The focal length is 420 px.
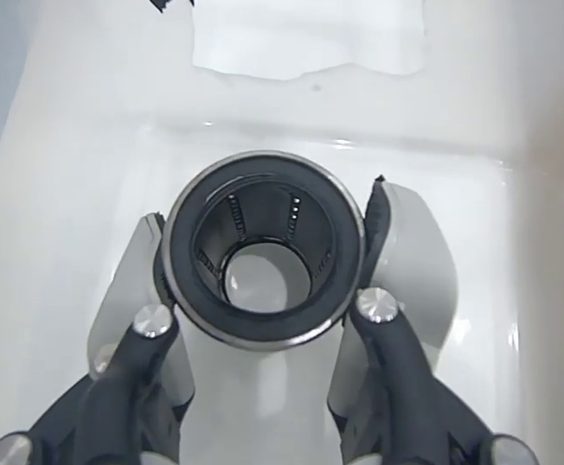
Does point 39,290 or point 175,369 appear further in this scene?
point 39,290

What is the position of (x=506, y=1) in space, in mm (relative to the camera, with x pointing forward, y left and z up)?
(109, -61, 64)

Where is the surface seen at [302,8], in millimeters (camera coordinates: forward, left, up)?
(120, -5, 67)

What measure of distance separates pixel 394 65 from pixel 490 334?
0.371 ft

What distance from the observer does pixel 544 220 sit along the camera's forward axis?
0.164 meters

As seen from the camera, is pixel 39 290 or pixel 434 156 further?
pixel 434 156

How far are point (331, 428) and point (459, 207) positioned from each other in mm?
107

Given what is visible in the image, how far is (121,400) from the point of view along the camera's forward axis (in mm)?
72

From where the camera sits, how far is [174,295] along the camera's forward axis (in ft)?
0.330

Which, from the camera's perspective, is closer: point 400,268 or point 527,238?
point 400,268

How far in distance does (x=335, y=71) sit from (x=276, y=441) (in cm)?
13.9

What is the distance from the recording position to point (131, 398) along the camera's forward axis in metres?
0.073

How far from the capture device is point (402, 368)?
0.078 meters

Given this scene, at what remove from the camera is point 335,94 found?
0.159 metres

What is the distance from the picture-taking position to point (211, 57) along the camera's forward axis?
0.476 feet

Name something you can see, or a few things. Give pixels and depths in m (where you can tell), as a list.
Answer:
- white label (310, 23): 0.125 m
- black cylindrical bearing (264, 270)

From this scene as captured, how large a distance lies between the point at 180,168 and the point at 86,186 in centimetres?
4.0

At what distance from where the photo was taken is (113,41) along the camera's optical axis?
140 millimetres
